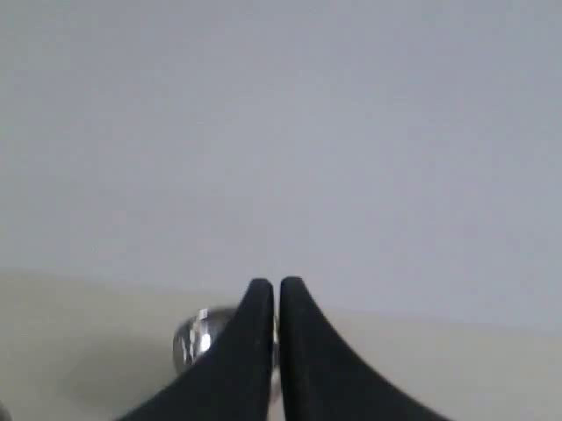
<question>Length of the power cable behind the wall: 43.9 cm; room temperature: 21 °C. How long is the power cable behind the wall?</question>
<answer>The power cable behind the wall is 43.9 cm long.</answer>
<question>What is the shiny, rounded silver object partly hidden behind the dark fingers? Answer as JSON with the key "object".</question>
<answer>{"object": "metal bowl"}</answer>
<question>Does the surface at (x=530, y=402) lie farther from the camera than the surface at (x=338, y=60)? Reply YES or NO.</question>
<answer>NO</answer>
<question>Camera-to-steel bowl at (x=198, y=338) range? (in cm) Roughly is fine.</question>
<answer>Approximately 51 cm</answer>
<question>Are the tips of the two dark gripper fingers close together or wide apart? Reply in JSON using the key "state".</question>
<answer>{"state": "close together"}</answer>
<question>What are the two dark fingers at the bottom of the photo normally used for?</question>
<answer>Gripping and picking up objects</answer>
